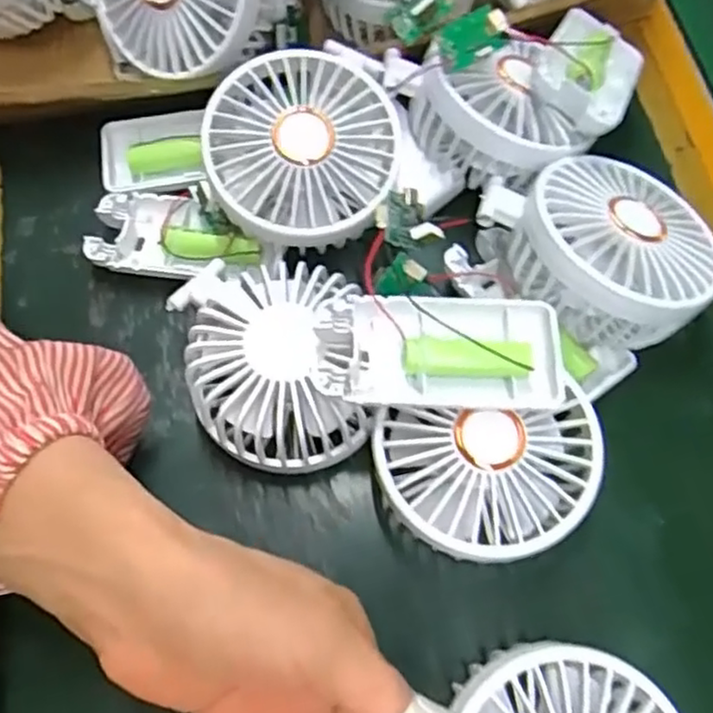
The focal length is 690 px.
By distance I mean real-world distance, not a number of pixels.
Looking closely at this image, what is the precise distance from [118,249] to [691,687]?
31.3cm

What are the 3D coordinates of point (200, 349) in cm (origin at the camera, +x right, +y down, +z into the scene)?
(-6.3, -0.3, 27.9)

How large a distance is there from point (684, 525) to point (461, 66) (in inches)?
8.66

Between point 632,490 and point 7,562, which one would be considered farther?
point 632,490

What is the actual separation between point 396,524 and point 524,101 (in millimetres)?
198

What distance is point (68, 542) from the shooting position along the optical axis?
21.5cm

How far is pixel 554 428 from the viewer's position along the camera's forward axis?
268mm

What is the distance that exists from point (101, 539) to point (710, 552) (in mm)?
241

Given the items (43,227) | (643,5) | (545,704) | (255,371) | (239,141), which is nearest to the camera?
(545,704)

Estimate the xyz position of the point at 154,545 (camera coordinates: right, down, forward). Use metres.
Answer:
(-0.062, 0.058, 0.210)

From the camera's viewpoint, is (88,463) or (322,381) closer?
(88,463)

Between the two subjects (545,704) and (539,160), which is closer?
(545,704)

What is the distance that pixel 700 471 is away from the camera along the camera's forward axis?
30.1cm

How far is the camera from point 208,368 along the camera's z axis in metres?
0.28

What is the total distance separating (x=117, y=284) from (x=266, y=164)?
0.10 metres

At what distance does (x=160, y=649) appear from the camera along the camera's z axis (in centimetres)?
20.8

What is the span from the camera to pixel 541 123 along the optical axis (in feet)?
1.03

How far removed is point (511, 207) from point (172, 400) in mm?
174

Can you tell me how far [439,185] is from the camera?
0.34 m

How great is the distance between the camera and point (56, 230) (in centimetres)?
34.9

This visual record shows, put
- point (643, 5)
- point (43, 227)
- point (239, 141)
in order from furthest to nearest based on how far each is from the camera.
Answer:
point (643, 5) > point (43, 227) > point (239, 141)

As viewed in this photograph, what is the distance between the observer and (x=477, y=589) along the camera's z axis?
0.29 m

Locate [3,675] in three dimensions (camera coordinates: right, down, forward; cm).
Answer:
(-14.1, 12.7, 27.5)
